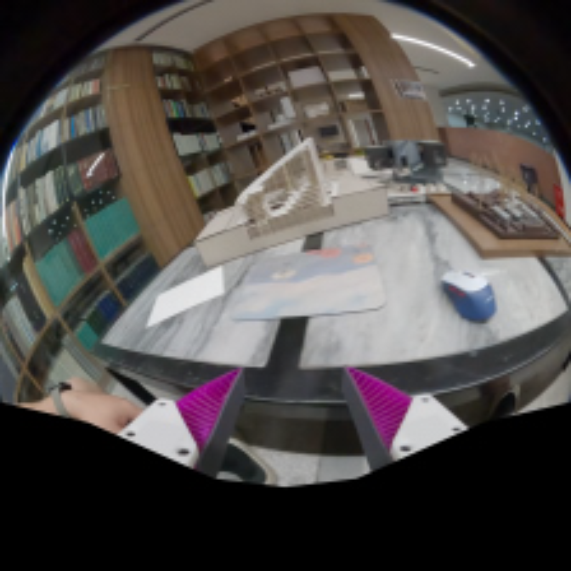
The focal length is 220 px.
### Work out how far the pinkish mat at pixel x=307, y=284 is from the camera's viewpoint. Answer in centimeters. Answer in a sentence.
The distance from the camera to the pinkish mat at pixel x=307, y=284 is 39.6 centimeters.

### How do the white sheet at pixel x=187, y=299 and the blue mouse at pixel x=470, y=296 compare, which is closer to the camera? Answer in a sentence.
Of the white sheet at pixel x=187, y=299 and the blue mouse at pixel x=470, y=296, the shallower in depth is the blue mouse.

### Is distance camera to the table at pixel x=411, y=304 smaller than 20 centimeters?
Nope.

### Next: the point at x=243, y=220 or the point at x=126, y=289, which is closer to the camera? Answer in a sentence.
Of the point at x=243, y=220 and the point at x=126, y=289, the lower depth value goes to the point at x=243, y=220.

